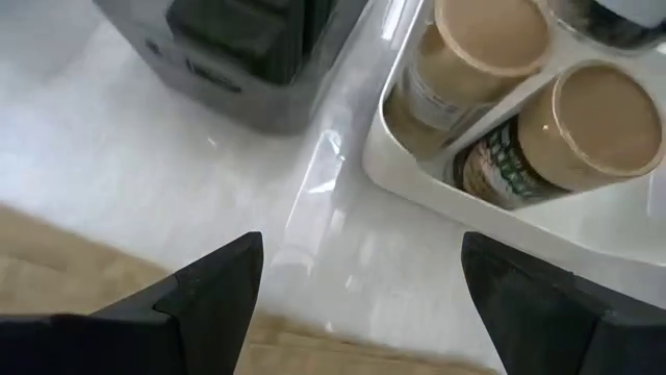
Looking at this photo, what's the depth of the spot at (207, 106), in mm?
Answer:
From the look of it, the spot at (207, 106) is 243 millimeters from the camera.
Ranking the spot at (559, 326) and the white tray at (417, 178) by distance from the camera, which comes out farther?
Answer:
From the camera's viewpoint, the farther of the spot at (559, 326) and the white tray at (417, 178) is the white tray at (417, 178).
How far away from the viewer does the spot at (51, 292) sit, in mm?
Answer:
The distance from the camera to the spot at (51, 292) is 198 millimeters.
